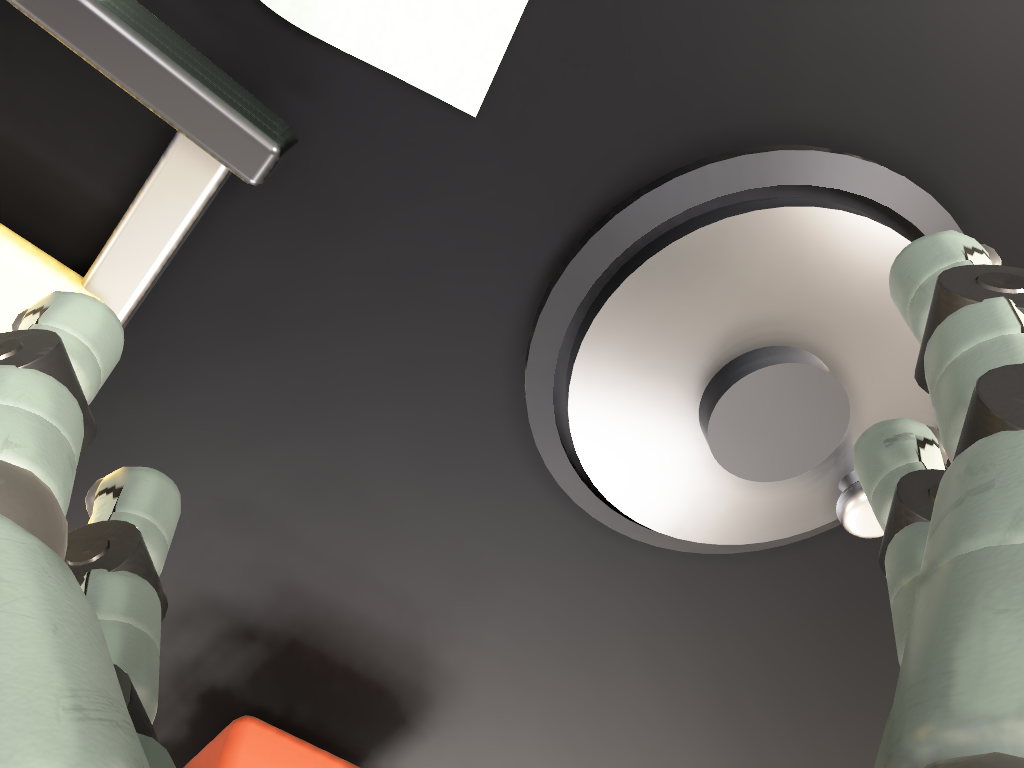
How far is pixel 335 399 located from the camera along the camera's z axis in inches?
11.15

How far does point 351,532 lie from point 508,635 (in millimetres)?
94

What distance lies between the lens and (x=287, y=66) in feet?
0.737

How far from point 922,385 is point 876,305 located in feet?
0.490

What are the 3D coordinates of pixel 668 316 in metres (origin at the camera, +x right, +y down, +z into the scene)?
(0.052, -0.023, 0.244)

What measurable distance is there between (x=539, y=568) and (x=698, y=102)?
20.3 cm

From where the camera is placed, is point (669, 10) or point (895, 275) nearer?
point (895, 275)

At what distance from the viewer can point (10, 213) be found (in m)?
0.245

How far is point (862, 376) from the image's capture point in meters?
0.254

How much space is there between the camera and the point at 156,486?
13.9 centimetres

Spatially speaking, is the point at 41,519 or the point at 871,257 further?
the point at 871,257

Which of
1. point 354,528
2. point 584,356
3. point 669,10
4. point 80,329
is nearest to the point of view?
point 80,329

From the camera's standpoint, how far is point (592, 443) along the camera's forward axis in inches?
10.68

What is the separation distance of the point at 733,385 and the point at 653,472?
51 millimetres

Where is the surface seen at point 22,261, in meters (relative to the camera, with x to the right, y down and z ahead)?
(-0.155, -0.039, 0.231)

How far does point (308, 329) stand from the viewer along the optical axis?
0.268 metres

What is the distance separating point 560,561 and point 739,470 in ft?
0.338

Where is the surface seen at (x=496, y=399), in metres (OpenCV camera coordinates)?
(-0.006, 0.006, 0.285)

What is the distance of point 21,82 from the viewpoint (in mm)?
225

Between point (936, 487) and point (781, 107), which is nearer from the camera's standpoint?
point (936, 487)

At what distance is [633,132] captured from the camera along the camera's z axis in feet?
0.775

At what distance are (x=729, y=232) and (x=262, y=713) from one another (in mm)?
325

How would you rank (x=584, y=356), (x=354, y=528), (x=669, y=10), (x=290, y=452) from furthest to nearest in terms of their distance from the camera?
(x=354, y=528) → (x=290, y=452) → (x=584, y=356) → (x=669, y=10)
